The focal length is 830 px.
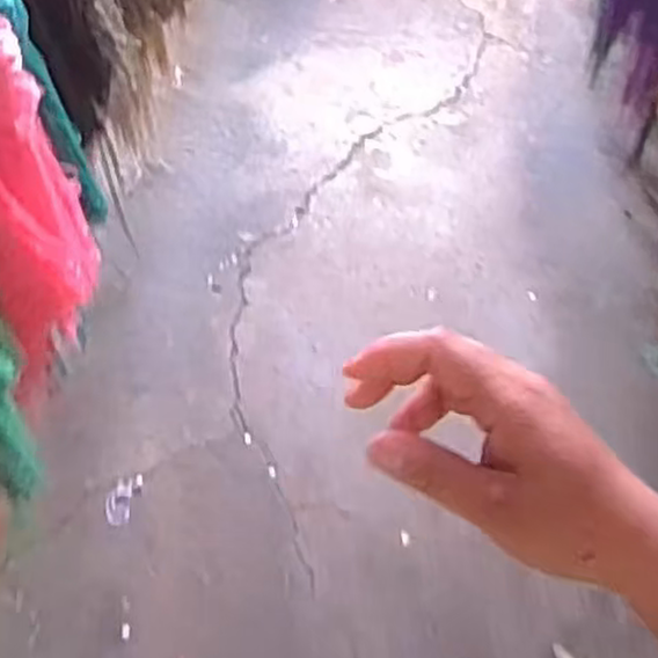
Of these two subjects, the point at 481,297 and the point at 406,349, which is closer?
the point at 406,349

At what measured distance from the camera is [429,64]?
240.8cm

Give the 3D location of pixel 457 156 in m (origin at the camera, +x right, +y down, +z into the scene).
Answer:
(0.344, -0.462, 2.175)

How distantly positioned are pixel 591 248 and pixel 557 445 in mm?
1727

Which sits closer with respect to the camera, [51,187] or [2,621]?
[51,187]

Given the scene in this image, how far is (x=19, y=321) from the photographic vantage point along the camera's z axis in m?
1.036

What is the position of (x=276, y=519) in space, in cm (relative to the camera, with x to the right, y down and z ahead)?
(-9.4, 34.6, 158.8)

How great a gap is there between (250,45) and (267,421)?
1235 mm

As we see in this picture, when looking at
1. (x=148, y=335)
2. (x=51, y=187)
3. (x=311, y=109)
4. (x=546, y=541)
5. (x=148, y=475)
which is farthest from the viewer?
(x=311, y=109)

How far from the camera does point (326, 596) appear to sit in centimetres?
150.4

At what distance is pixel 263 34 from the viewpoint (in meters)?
2.422

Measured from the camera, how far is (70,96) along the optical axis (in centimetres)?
118.8

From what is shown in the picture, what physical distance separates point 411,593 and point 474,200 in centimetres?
100.5

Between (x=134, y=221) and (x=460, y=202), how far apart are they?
0.805m

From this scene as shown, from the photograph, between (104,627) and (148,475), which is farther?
(148,475)

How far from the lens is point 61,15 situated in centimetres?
111.9

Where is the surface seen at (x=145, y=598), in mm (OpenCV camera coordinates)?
(-313, 458, 1517)

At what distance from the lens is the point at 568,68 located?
2357mm

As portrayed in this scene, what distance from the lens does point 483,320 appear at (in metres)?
1.909

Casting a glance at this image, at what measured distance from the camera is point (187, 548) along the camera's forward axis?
1553 mm

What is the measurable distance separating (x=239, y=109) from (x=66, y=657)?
1.385 meters

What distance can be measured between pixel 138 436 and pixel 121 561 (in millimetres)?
245

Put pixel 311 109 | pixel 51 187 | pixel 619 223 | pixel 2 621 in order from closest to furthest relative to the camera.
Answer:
1. pixel 51 187
2. pixel 2 621
3. pixel 619 223
4. pixel 311 109
